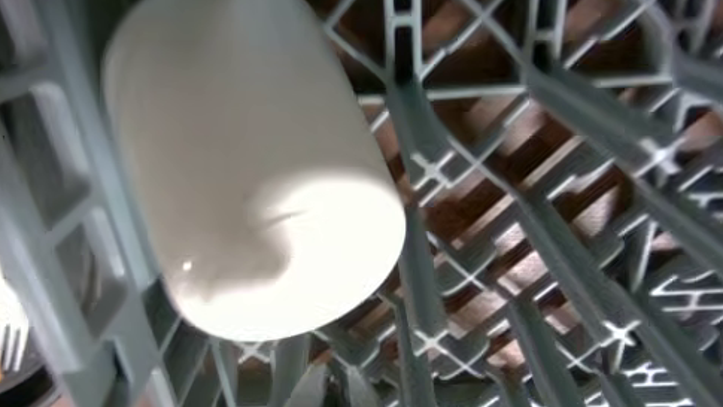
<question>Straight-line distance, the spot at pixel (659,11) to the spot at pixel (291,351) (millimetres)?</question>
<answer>201 millimetres</answer>
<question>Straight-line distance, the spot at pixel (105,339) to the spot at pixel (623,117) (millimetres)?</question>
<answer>165 millimetres</answer>
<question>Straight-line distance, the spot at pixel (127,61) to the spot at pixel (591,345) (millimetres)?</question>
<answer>226 millimetres</answer>
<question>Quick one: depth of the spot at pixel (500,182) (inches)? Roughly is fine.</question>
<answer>8 inches</answer>
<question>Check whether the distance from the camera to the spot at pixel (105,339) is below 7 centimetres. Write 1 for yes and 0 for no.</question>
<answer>0</answer>
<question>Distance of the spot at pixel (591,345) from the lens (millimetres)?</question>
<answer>232 millimetres</answer>
